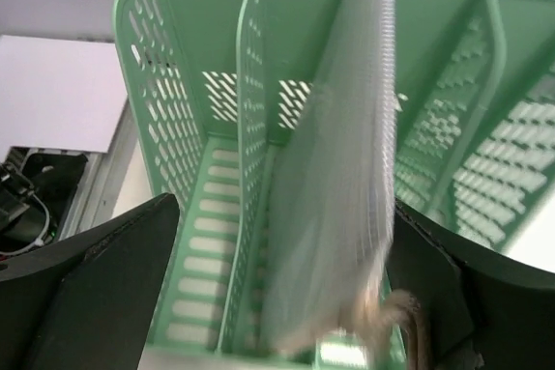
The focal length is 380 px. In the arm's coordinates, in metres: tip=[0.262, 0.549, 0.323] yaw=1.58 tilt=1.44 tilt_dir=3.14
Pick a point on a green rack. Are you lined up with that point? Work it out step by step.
Green rack: pixel (222, 25)
Where the gripper would land, going straight down: (267, 315)
Error right in the picture ≈ -0.048 m
Error up in the picture ≈ 0.200 m
Picture right, in the arm's axes = (cos(yaw), sin(yaw)) = (cos(1.58), sin(1.58)) = (-0.009, 1.000)
Picture up, in the arm's axes = (-sin(yaw), cos(yaw)) = (-1.000, -0.009)
Move = error right * picture right + error up * picture up = -0.048 * (-0.009, 1.000) + 0.200 * (-1.000, -0.009) = (-0.200, -0.050) m
Goal = tip + move = (0.262, 0.549) + (-0.200, -0.050) = (0.062, 0.499) m
Distance to move = sqrt((-0.200)^2 + (-0.050)^2) = 0.206 m
Lined up (within 0.02 m)? 0.206 >= 0.02, so no
